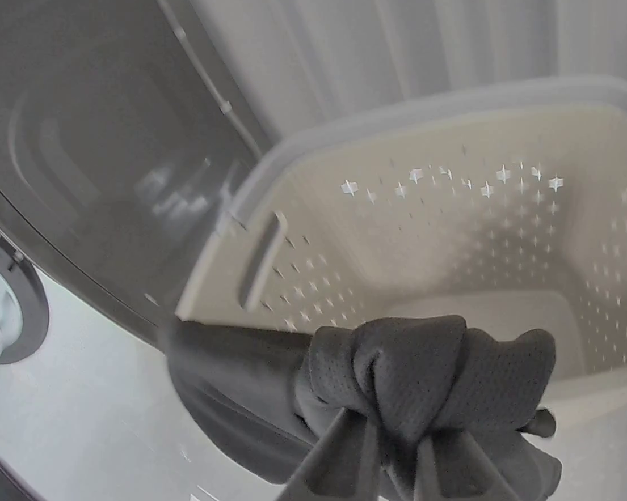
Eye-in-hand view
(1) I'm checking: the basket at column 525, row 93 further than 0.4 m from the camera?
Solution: no
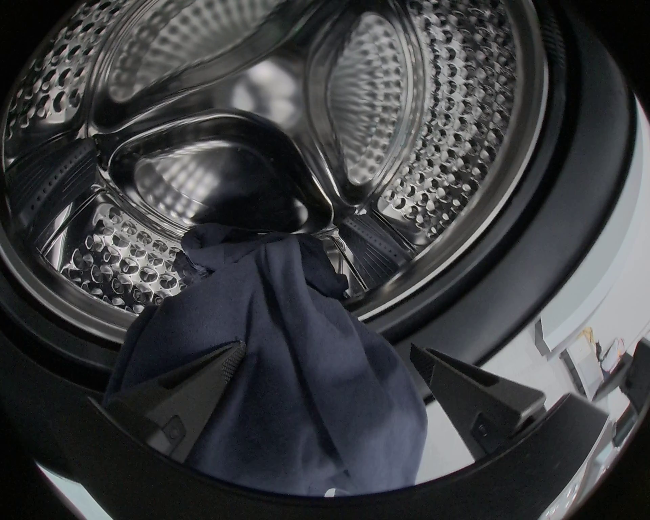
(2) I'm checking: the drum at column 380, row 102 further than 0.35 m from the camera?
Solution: no
